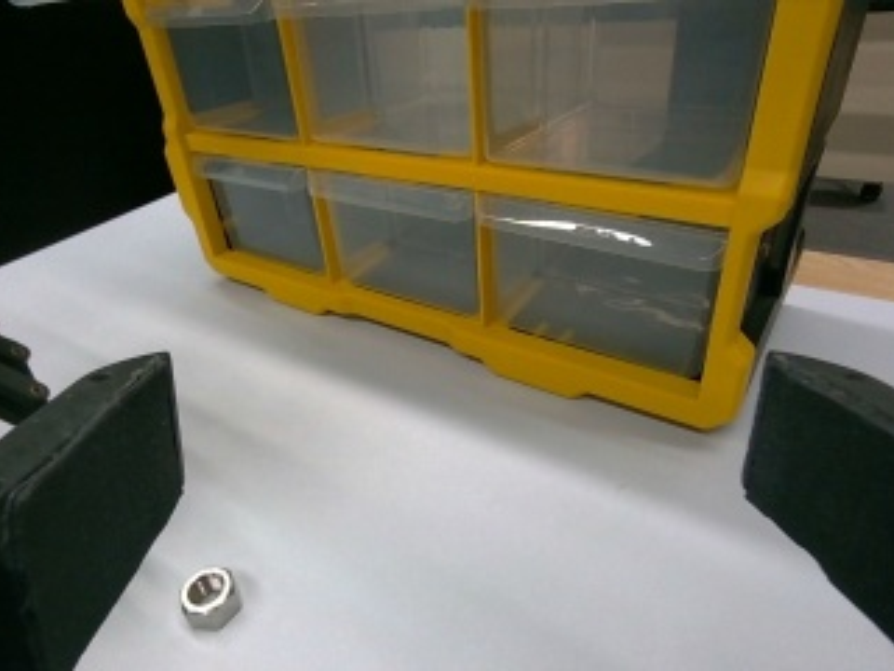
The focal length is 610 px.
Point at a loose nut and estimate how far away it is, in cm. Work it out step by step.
Position in the image: (210, 599)
Edges: (200, 571), (219, 627)
Apparent span = sqrt((219 - 200)^2 + (627 - 571)^2) = 59 px
Real span ≈ 2.3 cm
Depth = focal length * real span / apparent span = 610 * 2.3 / 59 = 23.8 cm
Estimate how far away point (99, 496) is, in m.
0.074
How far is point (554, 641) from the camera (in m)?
0.216
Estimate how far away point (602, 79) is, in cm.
24.9
